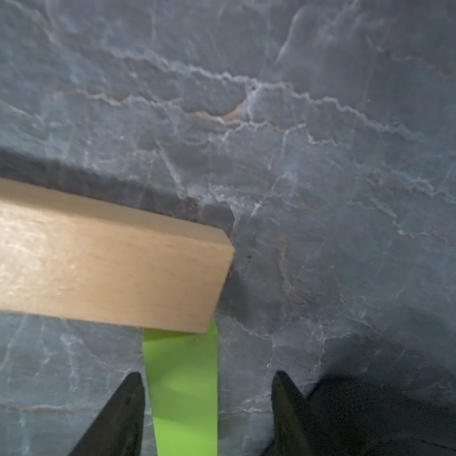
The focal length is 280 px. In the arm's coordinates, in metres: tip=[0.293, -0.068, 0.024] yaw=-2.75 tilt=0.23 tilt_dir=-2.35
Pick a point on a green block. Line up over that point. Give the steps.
Green block: at (183, 404)
Spot straight below the gripper: (207, 383)
Offset right in the image ≈ -0.009 m
Offset up in the image ≈ -0.008 m
Image right, in the arm's axes = (cos(yaw), sin(yaw)) = (cos(-2.75), sin(-2.75)) = (-0.924, -0.382)
Image up, in the arm's axes = (-sin(yaw), cos(yaw)) = (0.382, -0.924)
Move = offset right × image right + offset up × image up = -0.009 × (-0.924, -0.382) + (-0.008) × (0.382, -0.924) = (0.005, 0.011) m
Goal = tip + move = (0.293, -0.068) + (0.005, 0.011) = (0.298, -0.057) m
Length of the move = √(0.005² + 0.011²) = 0.012 m
Lined up to begin with (within 0.02 m)? 0.012 < 0.02, so yes
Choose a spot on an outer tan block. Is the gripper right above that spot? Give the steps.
Outer tan block: at (25, 255)
Spot straight below the gripper: (207, 383)
Offset right in the image ≈ -0.047 m
Offset up in the image ≈ 0.053 m
Image right, in the arm's axes = (cos(yaw), sin(yaw)) = (cos(-2.75), sin(-2.75)) = (-0.924, -0.382)
Image up, in the arm's axes = (-sin(yaw), cos(yaw)) = (0.382, -0.924)
Move = offset right × image right + offset up × image up = -0.047 × (-0.924, -0.382) + 0.053 × (0.382, -0.924) = (0.064, -0.031) m
Goal = tip + move = (0.293, -0.068) + (0.064, -0.031) = (0.357, -0.099) m
Length of the move = √(0.064² + (-0.031)²) = 0.071 m
Lined up (within 0.02 m)? 0.071 ≥ 0.02, so no
